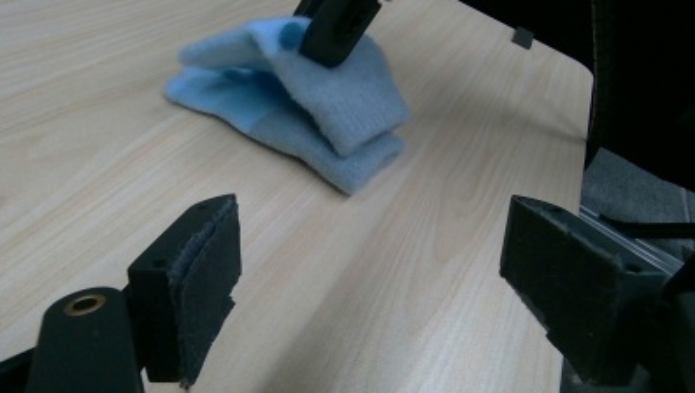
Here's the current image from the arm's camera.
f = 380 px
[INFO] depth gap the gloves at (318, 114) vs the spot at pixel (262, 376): 2 in.
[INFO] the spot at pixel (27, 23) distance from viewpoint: 9 in.
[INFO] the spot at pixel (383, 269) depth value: 7 in.
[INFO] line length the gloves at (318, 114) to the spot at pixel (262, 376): 5 in.
